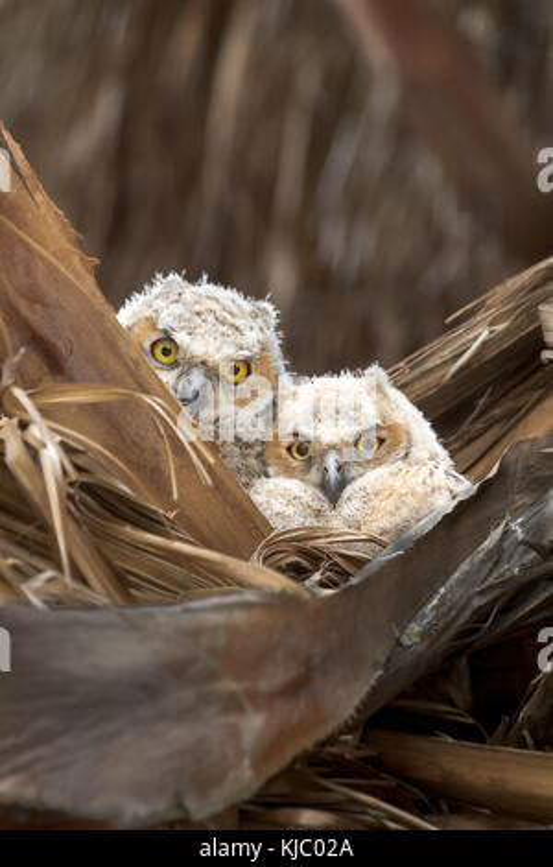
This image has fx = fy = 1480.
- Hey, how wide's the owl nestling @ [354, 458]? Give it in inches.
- Around 4.7 inches, I'd say.
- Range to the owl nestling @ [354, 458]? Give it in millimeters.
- 869 millimeters from the camera.
